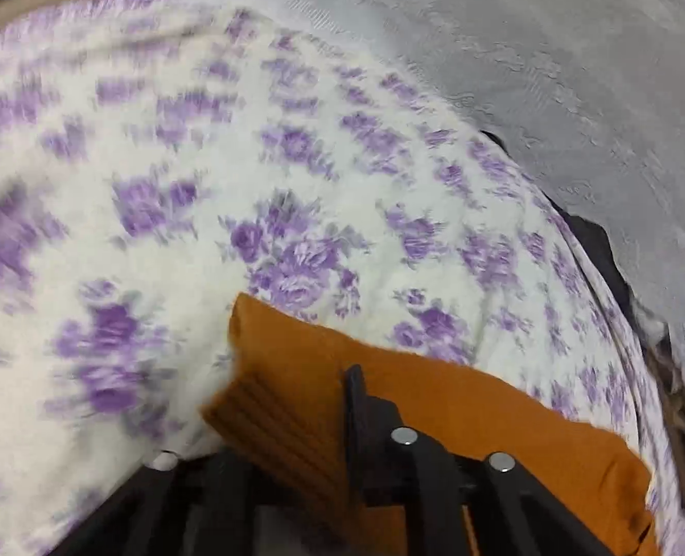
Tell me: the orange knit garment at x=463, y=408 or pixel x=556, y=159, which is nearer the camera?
the orange knit garment at x=463, y=408
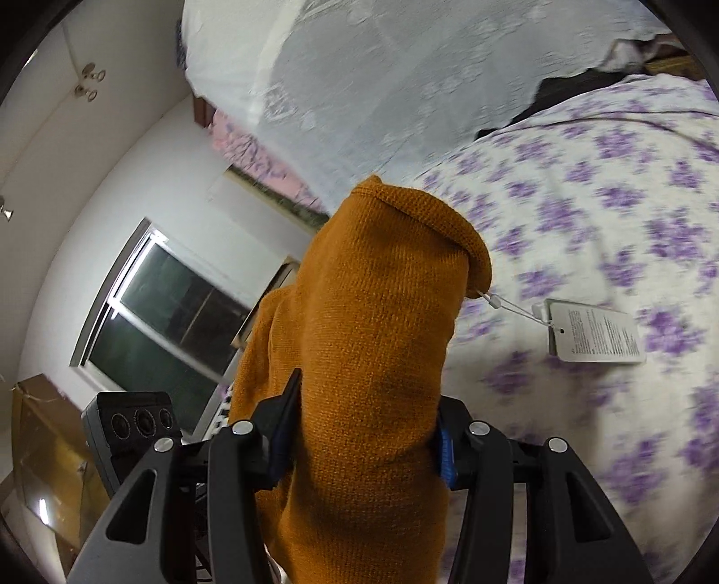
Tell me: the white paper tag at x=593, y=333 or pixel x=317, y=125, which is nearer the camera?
the white paper tag at x=593, y=333
